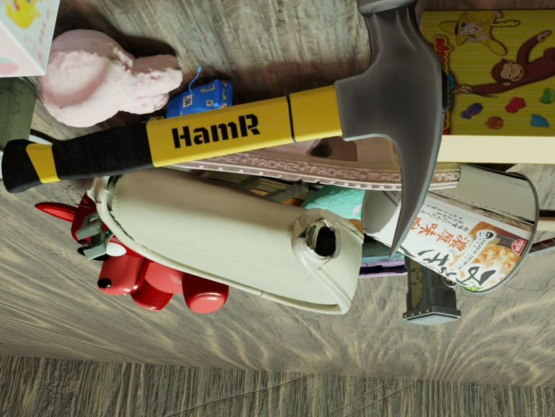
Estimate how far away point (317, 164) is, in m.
0.501
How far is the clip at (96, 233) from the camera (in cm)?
58.5
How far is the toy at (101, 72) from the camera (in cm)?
49.5
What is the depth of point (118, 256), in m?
0.676
